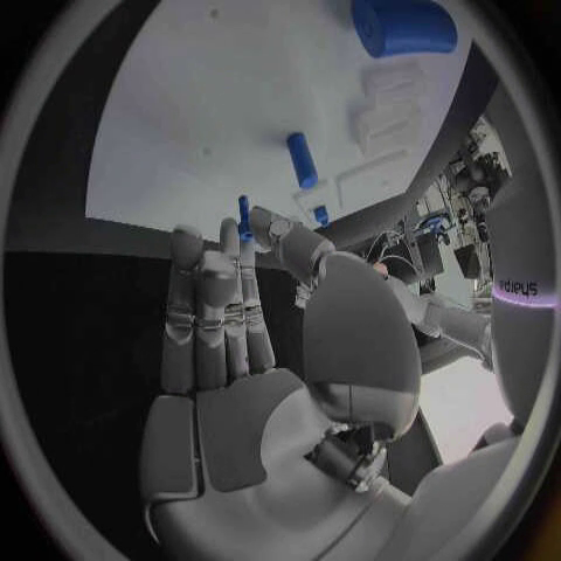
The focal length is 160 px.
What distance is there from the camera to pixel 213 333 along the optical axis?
0.269 ft

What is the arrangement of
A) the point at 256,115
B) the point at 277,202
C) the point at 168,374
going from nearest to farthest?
the point at 168,374 < the point at 256,115 < the point at 277,202

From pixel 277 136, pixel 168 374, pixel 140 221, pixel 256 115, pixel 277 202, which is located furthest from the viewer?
pixel 277 202

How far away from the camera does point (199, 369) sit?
3.05 inches

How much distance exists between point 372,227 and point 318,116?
490mm

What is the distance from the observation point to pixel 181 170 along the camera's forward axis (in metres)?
0.11

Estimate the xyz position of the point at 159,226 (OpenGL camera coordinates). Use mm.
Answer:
(-162, 59, -177)

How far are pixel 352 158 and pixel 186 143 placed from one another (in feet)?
0.59

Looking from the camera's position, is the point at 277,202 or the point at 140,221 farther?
the point at 277,202

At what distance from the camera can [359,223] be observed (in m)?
0.42

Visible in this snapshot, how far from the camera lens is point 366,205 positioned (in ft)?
0.98

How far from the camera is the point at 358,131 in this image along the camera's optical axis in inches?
4.80

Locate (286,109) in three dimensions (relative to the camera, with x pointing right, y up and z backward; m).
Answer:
(0.008, 0.101, -0.091)

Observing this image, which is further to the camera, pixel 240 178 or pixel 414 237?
pixel 414 237

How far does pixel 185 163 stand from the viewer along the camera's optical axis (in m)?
0.11

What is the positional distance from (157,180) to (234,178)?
0.08m

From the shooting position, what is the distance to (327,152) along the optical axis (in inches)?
5.81

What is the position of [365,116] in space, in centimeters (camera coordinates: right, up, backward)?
(8.5, 12.5, -10.5)

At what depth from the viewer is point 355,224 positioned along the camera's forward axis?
1.384ft

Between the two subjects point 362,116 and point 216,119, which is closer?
point 216,119

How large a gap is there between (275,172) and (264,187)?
2.6 centimetres

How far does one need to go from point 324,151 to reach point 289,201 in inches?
3.51

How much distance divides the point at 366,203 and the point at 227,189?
0.29 meters
